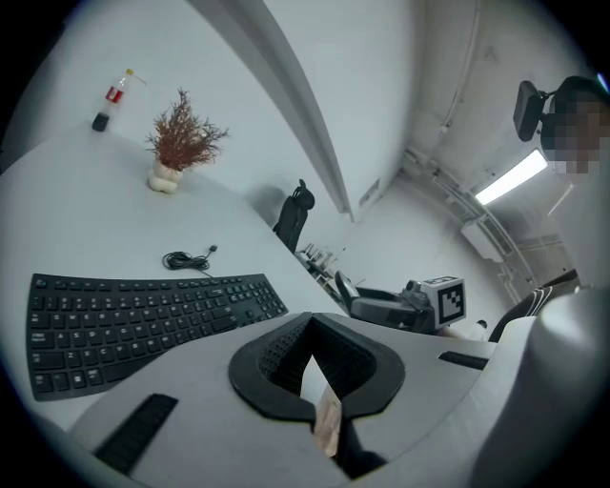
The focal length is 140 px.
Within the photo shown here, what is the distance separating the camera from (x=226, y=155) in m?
0.668

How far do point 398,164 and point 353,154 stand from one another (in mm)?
1935

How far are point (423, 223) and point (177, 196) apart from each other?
3599 mm

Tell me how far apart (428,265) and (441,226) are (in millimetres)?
890

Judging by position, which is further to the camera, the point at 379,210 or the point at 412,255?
the point at 379,210

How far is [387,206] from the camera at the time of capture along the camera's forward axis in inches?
113.20

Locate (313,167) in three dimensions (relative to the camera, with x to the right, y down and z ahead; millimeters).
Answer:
(42, -702, 1224)

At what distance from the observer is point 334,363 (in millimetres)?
76

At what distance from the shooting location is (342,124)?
854mm

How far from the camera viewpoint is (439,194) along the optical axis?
237.4 centimetres

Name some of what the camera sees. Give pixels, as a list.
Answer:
- bottle [111, 96]
- keyboard [143, 315]
- coiled black cable [187, 259]
- small dried plant [181, 144]

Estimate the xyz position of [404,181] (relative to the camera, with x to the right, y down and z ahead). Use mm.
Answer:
(2188, -1425, 2780)

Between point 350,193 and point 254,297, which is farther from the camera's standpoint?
point 350,193

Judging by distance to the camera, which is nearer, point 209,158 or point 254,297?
point 254,297

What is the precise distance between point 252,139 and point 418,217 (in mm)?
3276

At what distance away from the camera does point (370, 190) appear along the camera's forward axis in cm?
227.0

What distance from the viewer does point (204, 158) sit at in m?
0.342

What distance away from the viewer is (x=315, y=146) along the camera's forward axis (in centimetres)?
104.6
